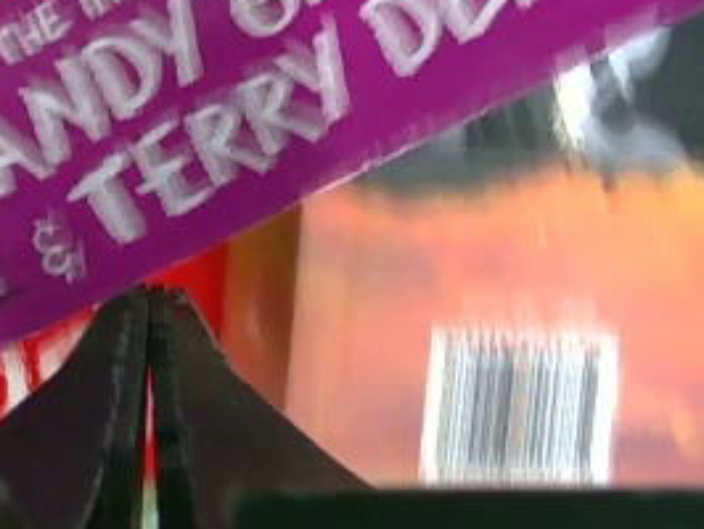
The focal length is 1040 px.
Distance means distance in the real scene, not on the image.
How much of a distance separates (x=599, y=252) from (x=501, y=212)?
0.02 metres

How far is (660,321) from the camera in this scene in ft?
0.55

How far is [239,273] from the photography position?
5.83 inches

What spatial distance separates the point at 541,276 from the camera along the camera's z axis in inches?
6.25

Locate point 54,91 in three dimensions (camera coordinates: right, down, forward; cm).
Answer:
(-2.9, -1.7, 9.8)

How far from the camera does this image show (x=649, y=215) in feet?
0.54

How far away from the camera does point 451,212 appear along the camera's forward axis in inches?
6.03

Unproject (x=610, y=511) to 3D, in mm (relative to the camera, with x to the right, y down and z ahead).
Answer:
(8, 8, 37)

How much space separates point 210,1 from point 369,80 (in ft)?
0.06

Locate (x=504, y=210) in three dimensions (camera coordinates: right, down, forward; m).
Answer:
(0.021, -0.008, 0.156)

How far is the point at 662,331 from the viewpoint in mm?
167

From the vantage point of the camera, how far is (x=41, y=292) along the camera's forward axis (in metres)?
0.10

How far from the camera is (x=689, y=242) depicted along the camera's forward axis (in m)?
0.17

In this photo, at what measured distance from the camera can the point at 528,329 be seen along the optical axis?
0.523 feet

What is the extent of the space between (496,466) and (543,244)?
0.111 feet

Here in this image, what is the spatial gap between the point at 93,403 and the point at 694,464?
0.11 m
